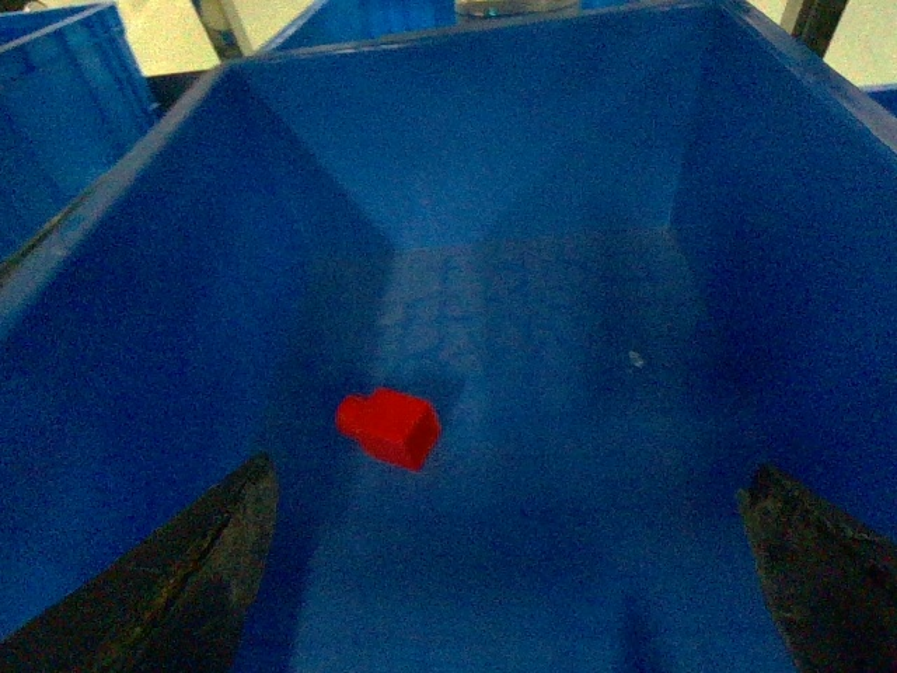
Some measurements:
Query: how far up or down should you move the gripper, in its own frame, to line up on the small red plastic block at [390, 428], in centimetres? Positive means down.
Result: 12.9
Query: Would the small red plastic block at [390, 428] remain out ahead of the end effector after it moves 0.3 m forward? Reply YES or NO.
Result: NO.
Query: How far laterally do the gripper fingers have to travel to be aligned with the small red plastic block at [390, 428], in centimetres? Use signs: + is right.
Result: -4.9
